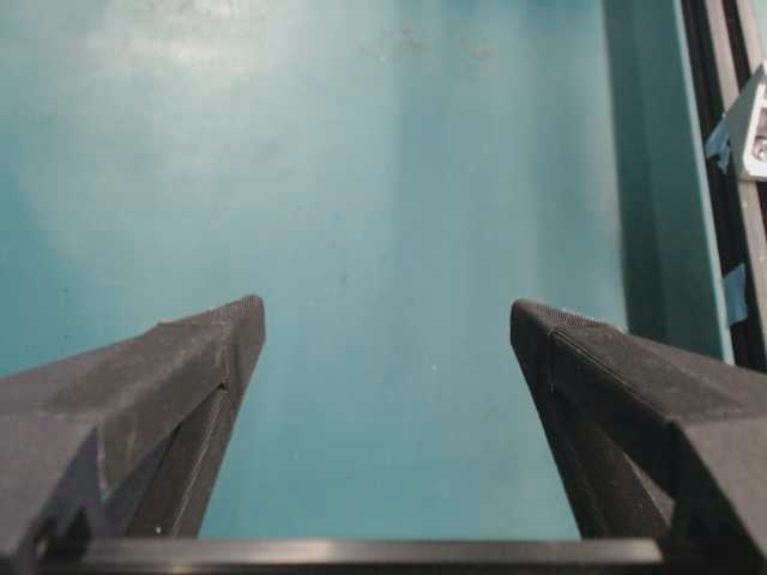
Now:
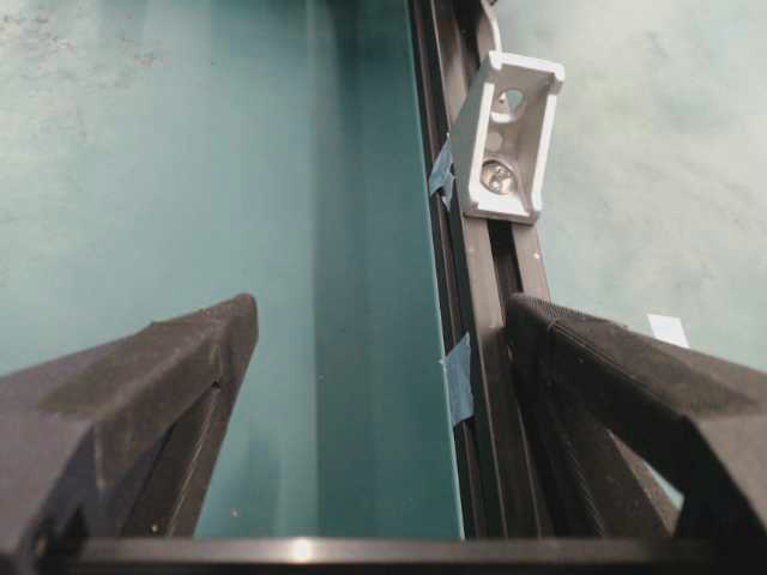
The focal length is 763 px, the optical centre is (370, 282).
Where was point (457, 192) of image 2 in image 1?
[733, 161]
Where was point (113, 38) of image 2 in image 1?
[453, 41]
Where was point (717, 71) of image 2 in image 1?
out of view
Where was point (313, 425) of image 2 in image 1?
[624, 324]
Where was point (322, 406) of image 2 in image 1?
[630, 311]
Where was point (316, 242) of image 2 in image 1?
[616, 194]
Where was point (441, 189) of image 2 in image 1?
[717, 156]
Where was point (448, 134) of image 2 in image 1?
[724, 115]
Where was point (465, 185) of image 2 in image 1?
[740, 156]
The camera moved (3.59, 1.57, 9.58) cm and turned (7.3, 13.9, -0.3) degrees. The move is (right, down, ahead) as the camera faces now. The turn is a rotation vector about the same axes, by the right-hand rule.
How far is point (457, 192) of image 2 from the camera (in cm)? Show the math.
In image 1: (733, 161)
Lens distortion: small
With the camera's turn undone = (733, 161) rotated by (-7.3, -13.9, 0.3) degrees = (523, 266)
Shift in y = 266 - 192 = 74 px
Pixels from centre = 266 - 282 = -16 px
Depth = (focal length · move down - pixels from centre · move ahead) / shift = (763 · 1.57 - (-16) · 9.58) / 74 = (1197.91 - (-153.28)) / 74 = 1351.19 / 74 = 18.3 cm
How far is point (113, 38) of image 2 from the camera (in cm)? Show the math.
In image 1: (453, 41)
Lens distortion: small
With the camera's turn undone = (453, 41) rotated by (-7.3, -13.9, 0.3) degrees = (268, 144)
Shift in x = 268 - 113 = 155 px
Pixels from centre = 268 - 370 = -102 px
Depth = (focal length · move right - pixels from centre · move ahead) / shift = (763 · 3.59 - (-102) · 9.58) / 155 = (2739.17 - (-977.16)) / 155 = 3716.33 / 155 = 24.0 cm
